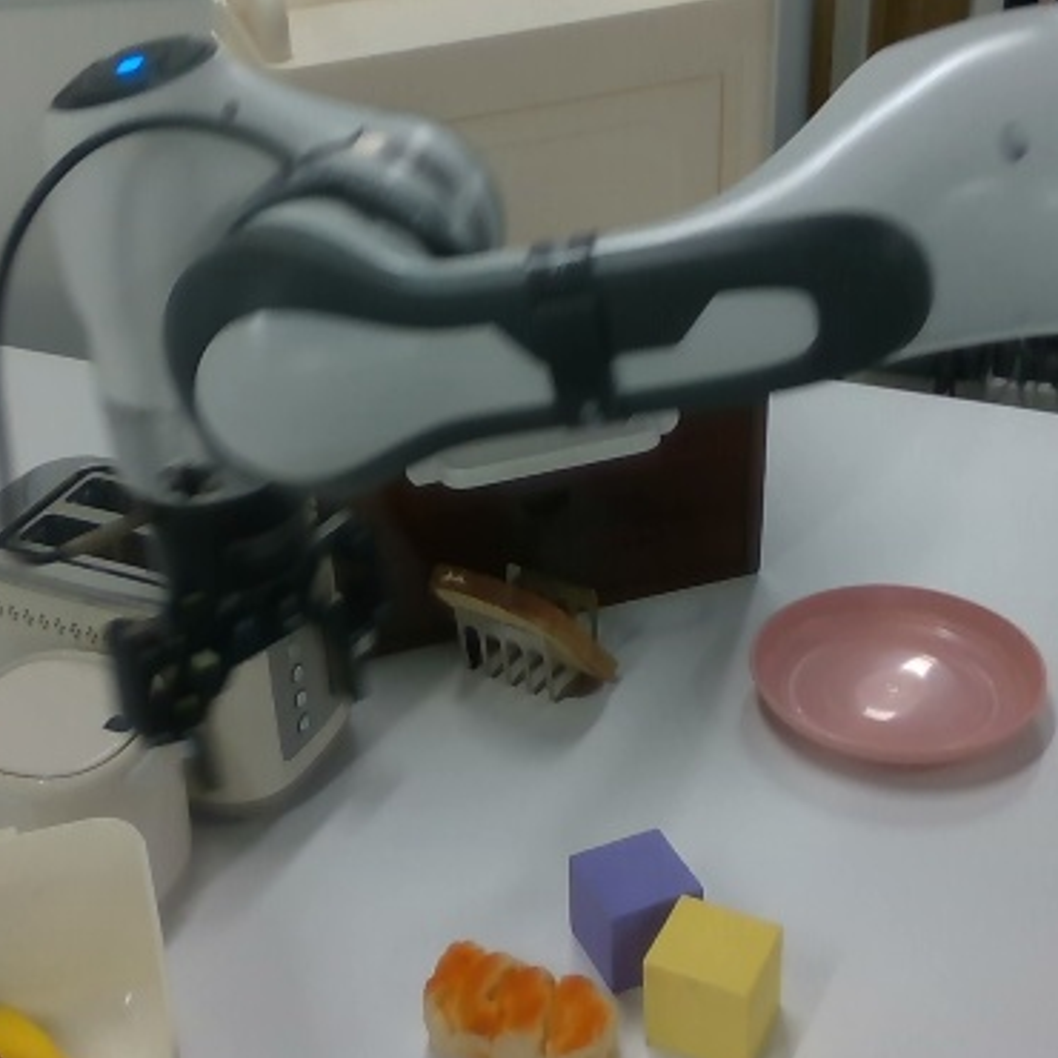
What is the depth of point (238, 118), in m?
0.659
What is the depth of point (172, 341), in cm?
61.1
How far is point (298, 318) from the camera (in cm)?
58.0
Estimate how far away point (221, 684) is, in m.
0.813
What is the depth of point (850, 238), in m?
0.549
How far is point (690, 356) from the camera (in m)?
0.570
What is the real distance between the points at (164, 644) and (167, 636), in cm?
0.4
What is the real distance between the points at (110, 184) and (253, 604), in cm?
22.8
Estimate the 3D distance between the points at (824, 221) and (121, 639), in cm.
37.9
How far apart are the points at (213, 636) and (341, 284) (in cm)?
26.8
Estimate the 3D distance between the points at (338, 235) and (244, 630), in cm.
25.6
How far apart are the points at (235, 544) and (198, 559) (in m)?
0.019
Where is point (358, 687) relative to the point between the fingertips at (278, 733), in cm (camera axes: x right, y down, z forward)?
4.0, -2.2, 0.8
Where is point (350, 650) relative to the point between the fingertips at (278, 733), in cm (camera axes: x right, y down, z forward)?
3.6, -4.2, -0.7
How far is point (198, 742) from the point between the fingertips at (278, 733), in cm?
5.9
